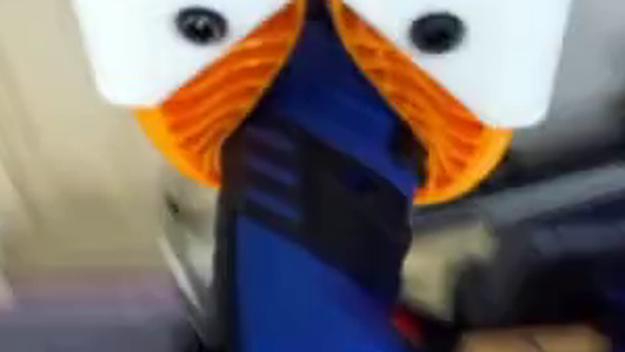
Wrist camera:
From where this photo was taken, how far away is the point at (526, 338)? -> 128.4 centimetres
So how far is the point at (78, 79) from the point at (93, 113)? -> 4.0 centimetres
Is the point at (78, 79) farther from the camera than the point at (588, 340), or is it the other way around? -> the point at (588, 340)
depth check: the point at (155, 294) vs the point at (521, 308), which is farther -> the point at (521, 308)
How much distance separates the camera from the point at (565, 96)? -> 30.4 centimetres
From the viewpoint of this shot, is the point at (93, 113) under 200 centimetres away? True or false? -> true
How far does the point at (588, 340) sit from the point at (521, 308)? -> 13.6 centimetres
